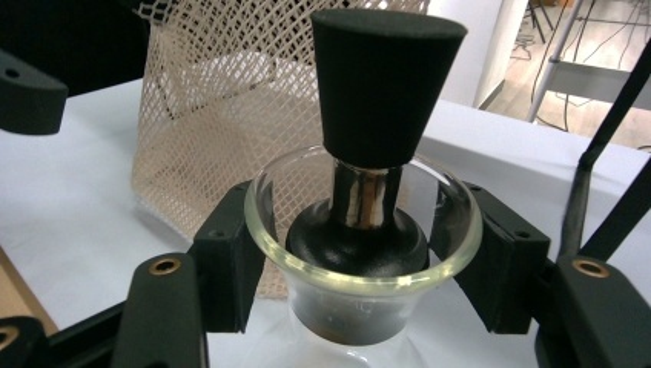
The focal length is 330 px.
Q: The surface at (x=22, y=204) and the surface at (x=129, y=313): which is further from the camera? Answer in a sentence.
A: It would be the surface at (x=22, y=204).
Q: How far off is the surface at (x=129, y=313) from the surface at (x=498, y=31) (mm)? Tell me briefly.
A: Straight line: 1922mm.
Q: Tell me how far it is between the surface at (x=313, y=236) and the surface at (x=45, y=195). (Unit: mm) Answer in a sentence.
A: I get 347mm.
Q: In three-dimensional space, how far apart are the surface at (x=516, y=241) and the surface at (x=22, y=204) (mm)? Tell me briefly.
A: 384mm or so.
Q: The surface at (x=498, y=31) — depth (mm)? Tell me briefly.
A: Roughly 1590mm from the viewpoint.
Q: Would the surface at (x=313, y=236) be more than 60mm from the camera in this shot?
A: Yep
Q: Tell me the distance from the viewpoint to the surface at (x=616, y=120). (Unit: mm) Answer in a sentence.
A: The surface at (x=616, y=120) sits about 311mm away.
